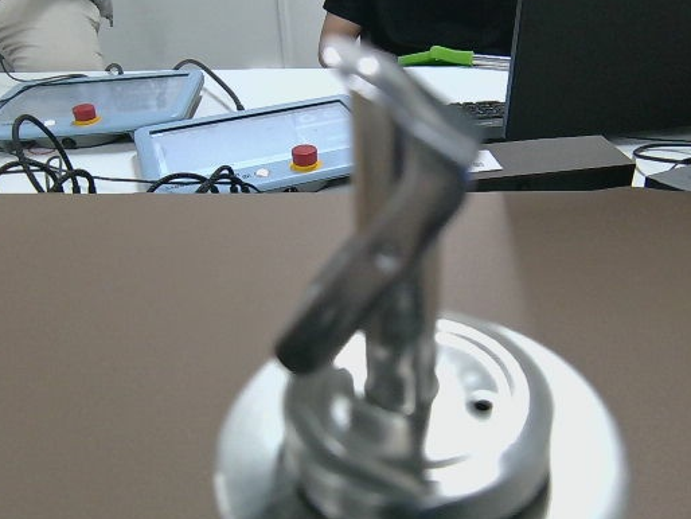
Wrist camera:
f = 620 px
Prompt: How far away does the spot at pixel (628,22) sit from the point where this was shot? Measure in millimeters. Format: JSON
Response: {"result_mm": 452}

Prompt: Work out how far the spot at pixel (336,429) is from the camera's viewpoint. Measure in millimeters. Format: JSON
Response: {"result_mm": 159}

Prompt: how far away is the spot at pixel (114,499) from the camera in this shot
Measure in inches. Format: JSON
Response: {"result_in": 10.4}

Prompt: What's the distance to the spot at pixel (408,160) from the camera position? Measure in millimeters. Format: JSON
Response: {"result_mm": 125}

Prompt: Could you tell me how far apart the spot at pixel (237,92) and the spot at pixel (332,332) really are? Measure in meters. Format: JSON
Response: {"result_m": 0.949}

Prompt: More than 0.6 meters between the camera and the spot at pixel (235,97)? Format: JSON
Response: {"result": true}

